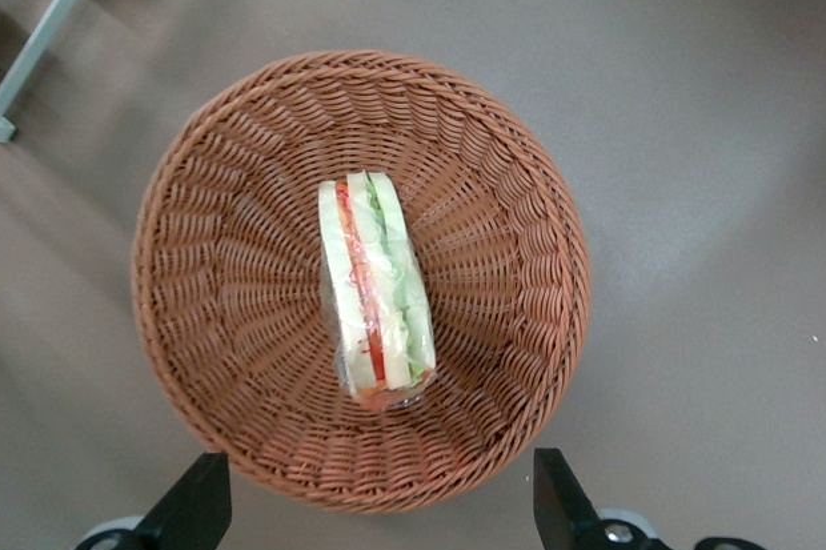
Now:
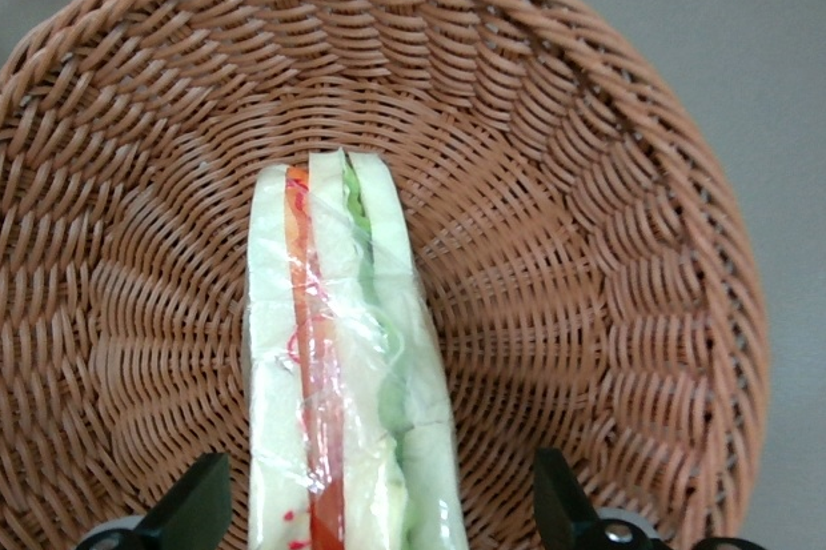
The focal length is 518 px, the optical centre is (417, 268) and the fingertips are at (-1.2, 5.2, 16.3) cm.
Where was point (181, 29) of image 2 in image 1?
[271, 107]
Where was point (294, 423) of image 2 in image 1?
[357, 308]
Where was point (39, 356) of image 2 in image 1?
[194, 296]
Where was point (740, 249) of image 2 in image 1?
[573, 221]
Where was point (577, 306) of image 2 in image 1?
[502, 253]
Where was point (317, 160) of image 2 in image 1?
[351, 178]
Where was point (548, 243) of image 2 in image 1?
[484, 217]
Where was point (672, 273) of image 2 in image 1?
[544, 234]
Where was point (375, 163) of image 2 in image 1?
[383, 178]
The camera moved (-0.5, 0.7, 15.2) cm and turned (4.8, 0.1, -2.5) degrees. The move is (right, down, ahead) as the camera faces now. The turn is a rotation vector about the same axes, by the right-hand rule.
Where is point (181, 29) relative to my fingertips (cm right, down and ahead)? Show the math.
Same point in image 1: (271, 107)
Lens distortion: small
Corrected for the turn = (271, 107) rotated by (-4.8, -0.1, 2.5) degrees = (279, 147)
Parallax in y = 147 - 29 = 118 px
Pixels from centre = 147 - 268 = -121 px
Depth = (focal length * move down - pixels from centre * move ahead) / parallax = (518 * 0.7 - (-121) * 15.2) / 118 = (362.6 - (-1839.2)) / 118 = 2201.8 / 118 = 18.7 cm
Right of the camera = (x - centre x) * depth / focal length = (181 - 417) * 18.7 / 518 = -8.5 cm
Down from the camera = (y - centre y) * depth / focal length = (29 - 268) * 18.7 / 518 = -8.6 cm
Offset = (right, down, depth) - fingertips = (-8.5, -8.6, 18.7) - (-1.2, 5.2, 16.3) = (-7.3, -13.8, 2.4) cm
Between the fingers? no
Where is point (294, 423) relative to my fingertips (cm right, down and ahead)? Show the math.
Same point in image 1: (357, 308)
Lens distortion: small
Corrected for the turn = (357, 308) rotated by (-4.8, -0.1, 2.5) degrees = (353, 349)
Parallax in y = 349 - 423 = -74 px
Pixels from centre = 349 - 268 = 81 px
Depth = (focal length * move down - pixels from centre * move ahead) / parallax = (518 * 0.7 - 81 * 15.2) / (-74) = (362.6 - 1231.2) / (-74) = -868.6 / (-74) = 11.7 cm
Right of the camera = (x - centre x) * depth / focal length = (294 - 417) * 11.7 / 518 = -2.8 cm
Down from the camera = (y - centre y) * depth / focal length = (423 - 268) * 11.7 / 518 = 3.5 cm
Offset = (right, down, depth) - fingertips = (-2.8, 3.5, 11.7) - (-1.2, 5.2, 16.3) = (-1.6, -1.7, -4.6) cm
Between the fingers? no
